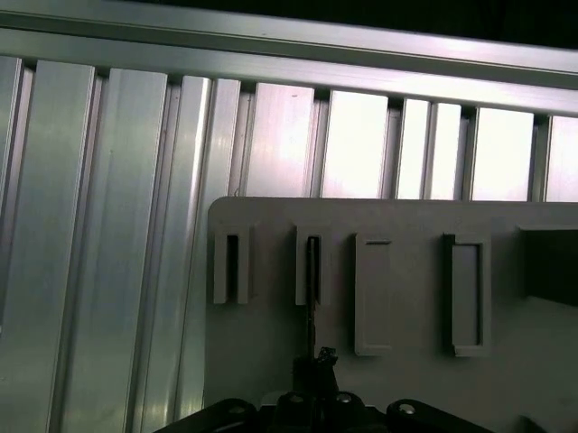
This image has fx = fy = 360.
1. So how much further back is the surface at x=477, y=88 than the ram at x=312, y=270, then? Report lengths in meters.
Along the optical axis, the surface at x=477, y=88 is offset behind the ram at x=312, y=270 by 0.031 metres.
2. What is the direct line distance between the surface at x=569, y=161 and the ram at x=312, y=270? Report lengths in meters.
The surface at x=569, y=161 and the ram at x=312, y=270 are 0.153 metres apart.
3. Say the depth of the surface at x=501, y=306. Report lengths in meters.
In camera coordinates, the surface at x=501, y=306 has a depth of 0.180 metres.
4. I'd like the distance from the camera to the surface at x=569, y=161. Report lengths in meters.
The z-distance from the camera to the surface at x=569, y=161 is 0.190 metres.
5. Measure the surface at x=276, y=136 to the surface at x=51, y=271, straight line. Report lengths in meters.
The distance separating the surface at x=276, y=136 and the surface at x=51, y=271 is roughly 0.137 metres.
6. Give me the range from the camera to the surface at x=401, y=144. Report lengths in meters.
In camera coordinates, the surface at x=401, y=144 has a depth of 0.190 metres.
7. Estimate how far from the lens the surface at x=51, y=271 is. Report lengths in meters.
The camera depth at the surface at x=51, y=271 is 0.185 metres.
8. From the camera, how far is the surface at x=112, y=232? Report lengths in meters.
In this image, the depth of the surface at x=112, y=232 is roughly 0.186 metres.
